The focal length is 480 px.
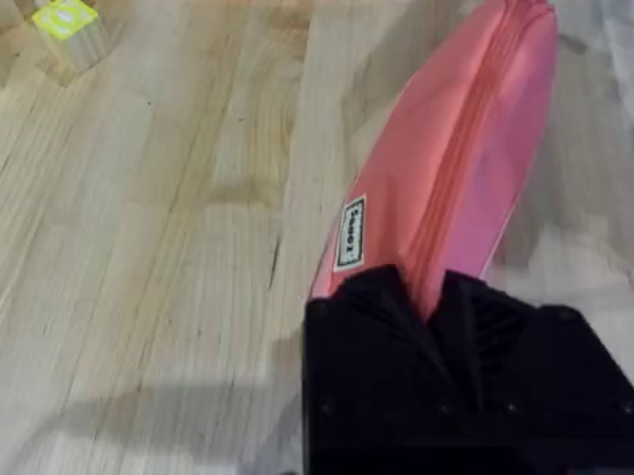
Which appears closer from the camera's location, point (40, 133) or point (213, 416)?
point (213, 416)

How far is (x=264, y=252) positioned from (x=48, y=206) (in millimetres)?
130

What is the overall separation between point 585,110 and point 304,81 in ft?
0.650

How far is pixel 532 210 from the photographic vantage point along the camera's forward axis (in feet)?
1.010

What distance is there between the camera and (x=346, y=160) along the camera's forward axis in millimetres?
309

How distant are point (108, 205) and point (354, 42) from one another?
8.14 inches

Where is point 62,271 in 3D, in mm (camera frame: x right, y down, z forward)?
(-141, 19, 261)

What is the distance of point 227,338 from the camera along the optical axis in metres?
0.255

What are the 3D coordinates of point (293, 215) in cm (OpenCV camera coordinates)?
(-1.4, -1.3, 28.9)

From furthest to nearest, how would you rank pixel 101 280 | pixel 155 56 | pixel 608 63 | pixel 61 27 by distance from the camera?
pixel 608 63 → pixel 155 56 → pixel 61 27 → pixel 101 280

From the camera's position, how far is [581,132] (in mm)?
338

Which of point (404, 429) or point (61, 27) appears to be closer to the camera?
point (404, 429)

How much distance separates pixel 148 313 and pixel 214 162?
10.1cm

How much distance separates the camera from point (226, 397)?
9.55 inches

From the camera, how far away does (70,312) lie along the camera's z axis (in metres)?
0.252

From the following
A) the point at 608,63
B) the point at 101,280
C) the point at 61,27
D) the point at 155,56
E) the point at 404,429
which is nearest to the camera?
the point at 404,429

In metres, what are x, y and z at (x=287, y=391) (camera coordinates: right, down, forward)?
(-0.015, 0.079, 0.247)

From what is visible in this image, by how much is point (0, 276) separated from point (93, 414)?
0.310 ft

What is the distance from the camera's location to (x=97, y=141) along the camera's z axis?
0.975 feet

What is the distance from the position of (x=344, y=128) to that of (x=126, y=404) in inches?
8.25

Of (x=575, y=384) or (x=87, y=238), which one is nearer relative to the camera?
(x=575, y=384)

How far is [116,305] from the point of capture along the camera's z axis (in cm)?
25.6

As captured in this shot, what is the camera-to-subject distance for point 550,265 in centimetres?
29.3
